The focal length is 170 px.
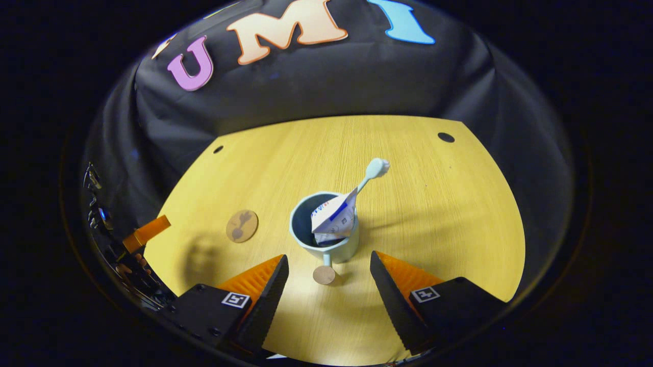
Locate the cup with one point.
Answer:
(346, 252)

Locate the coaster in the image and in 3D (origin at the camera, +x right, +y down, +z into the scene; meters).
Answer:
(242,226), at (-0.165, 0.084, 0.280)

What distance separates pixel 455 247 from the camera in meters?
0.174

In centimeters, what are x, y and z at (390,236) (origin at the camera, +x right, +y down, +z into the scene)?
(9.3, 8.2, 22.0)

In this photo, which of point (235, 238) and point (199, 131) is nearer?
point (235, 238)

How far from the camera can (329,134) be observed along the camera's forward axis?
452mm

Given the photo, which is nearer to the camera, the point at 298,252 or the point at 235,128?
the point at 298,252

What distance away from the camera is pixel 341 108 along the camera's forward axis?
0.511 metres

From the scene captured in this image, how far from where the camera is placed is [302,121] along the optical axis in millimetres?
562

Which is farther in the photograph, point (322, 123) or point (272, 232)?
point (322, 123)

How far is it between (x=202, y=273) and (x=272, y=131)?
0.554 metres

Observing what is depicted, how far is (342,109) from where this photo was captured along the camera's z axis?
513 millimetres

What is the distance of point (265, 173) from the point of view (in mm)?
382

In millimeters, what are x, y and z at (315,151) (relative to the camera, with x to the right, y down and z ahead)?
(-30, -104, 405)

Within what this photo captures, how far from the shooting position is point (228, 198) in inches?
13.60

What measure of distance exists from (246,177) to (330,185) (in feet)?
0.755

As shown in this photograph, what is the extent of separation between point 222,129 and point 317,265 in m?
0.728

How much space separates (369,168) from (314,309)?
21.4 centimetres

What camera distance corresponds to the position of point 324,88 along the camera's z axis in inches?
17.84

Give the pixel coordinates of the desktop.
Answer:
[459,204]

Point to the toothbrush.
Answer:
(371, 174)
